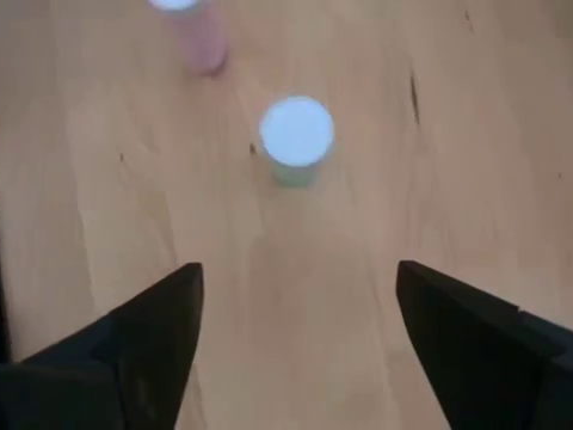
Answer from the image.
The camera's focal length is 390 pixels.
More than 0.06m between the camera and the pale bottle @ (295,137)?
yes
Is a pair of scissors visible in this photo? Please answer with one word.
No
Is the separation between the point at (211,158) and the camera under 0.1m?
no
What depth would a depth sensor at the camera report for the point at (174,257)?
approx. 0.194m
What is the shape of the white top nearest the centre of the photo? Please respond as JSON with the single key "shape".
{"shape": "circular"}
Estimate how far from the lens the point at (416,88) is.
approx. 0.203m
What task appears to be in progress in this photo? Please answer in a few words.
Approaching a bottle to grasp it
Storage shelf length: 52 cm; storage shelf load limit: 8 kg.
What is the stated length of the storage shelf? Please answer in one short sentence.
The stated length of the storage shelf is 52 cm.
